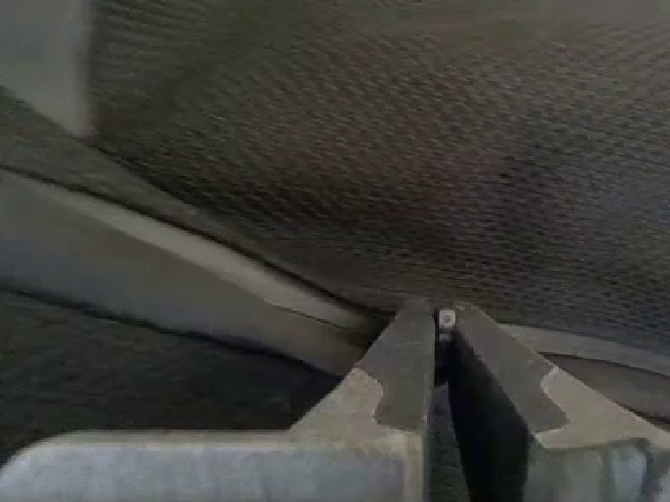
What is the depth value of the spot at pixel 553,297 (cm)? A rough figure will do. Answer: 11cm
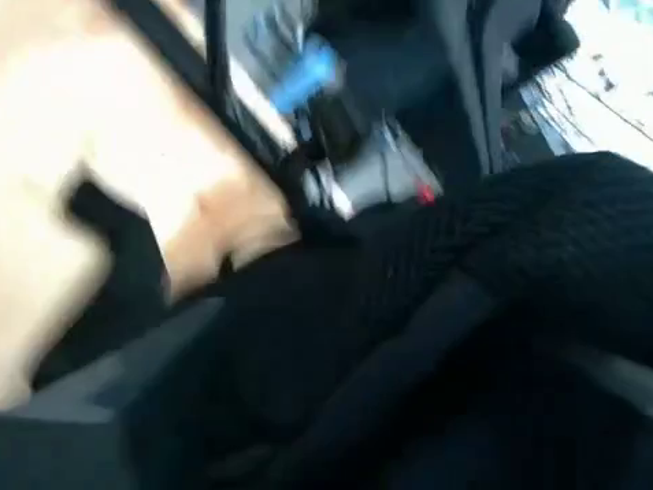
What is the depth value of the spot at pixel 216,96 (cm)? A rough figure will do. Answer: 54cm
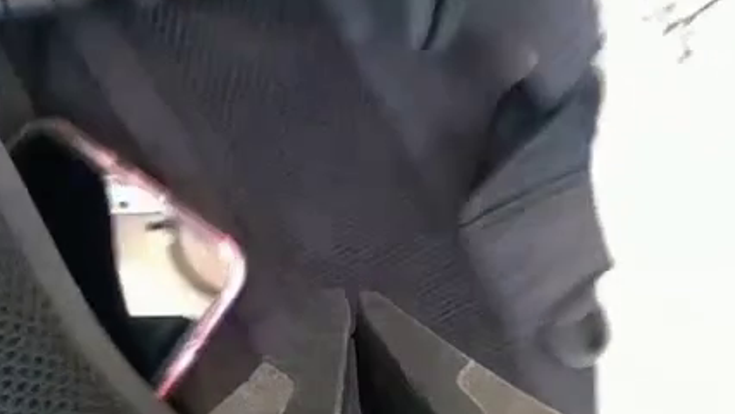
What is the depth value of the spot at pixel 653,263 (cm)? A rough figure will do. Answer: 230cm
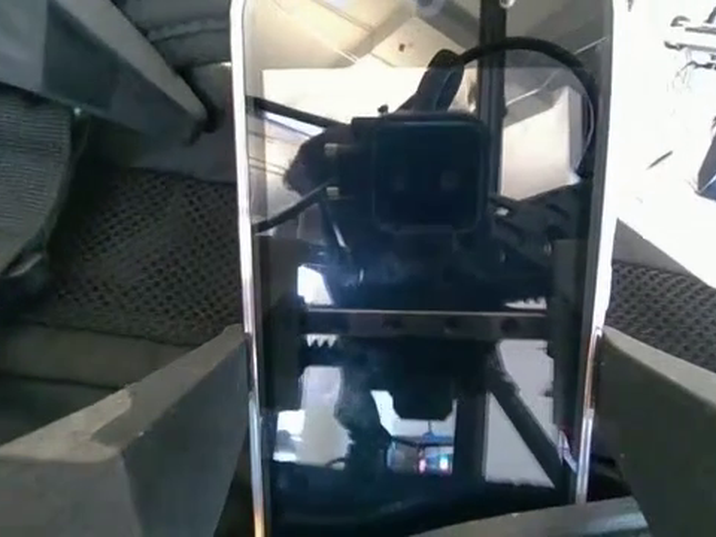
What is the depth value of the spot at pixel 525,500 (cm)? A rough figure will do. Answer: 11cm
